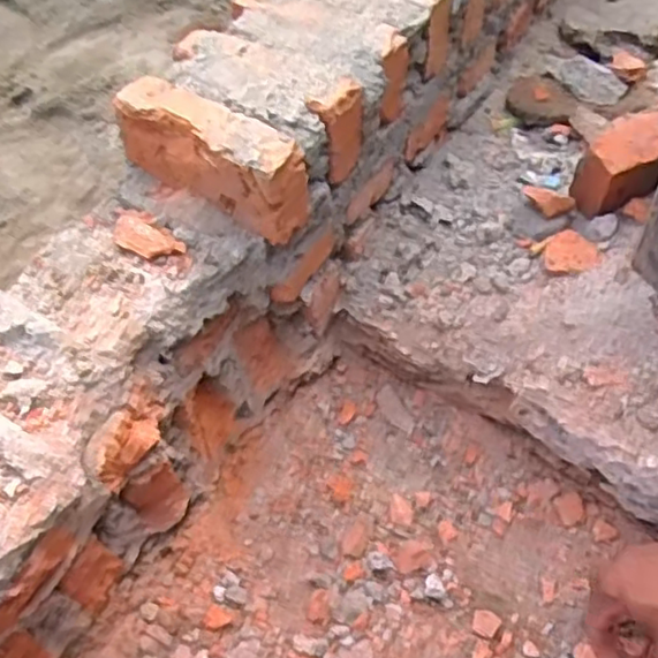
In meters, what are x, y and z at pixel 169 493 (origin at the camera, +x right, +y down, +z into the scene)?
(-0.131, 0.136, 0.611)

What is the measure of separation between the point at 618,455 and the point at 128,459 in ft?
1.219

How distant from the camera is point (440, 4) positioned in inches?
24.27

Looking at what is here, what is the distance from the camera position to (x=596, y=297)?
0.613m

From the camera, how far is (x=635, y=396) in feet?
1.898

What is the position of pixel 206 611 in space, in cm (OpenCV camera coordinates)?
(-10.2, 23.5, 61.8)

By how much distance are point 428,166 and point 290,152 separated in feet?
0.877

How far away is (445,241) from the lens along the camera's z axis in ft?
2.294

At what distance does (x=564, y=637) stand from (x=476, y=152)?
460mm

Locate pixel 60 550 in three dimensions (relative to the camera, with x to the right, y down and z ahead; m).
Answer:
(-0.184, 0.152, 0.508)

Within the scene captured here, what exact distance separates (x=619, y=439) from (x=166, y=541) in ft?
1.238

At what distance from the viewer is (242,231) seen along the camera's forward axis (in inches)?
22.39

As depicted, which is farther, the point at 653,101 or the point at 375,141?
the point at 653,101

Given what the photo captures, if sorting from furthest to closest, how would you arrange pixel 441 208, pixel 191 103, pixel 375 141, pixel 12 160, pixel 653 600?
pixel 12 160
pixel 441 208
pixel 375 141
pixel 191 103
pixel 653 600

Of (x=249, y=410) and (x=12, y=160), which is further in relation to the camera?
(x=12, y=160)

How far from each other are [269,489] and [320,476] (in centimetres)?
4.9

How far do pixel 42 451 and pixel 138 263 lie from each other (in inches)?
6.25

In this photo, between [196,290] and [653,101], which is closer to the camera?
[196,290]

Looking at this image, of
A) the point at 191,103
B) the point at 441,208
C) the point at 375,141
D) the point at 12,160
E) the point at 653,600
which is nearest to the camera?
the point at 653,600

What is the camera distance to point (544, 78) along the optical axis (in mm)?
789

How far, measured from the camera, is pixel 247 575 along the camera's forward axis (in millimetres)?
642

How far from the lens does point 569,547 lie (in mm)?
643

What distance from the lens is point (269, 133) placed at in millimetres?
529
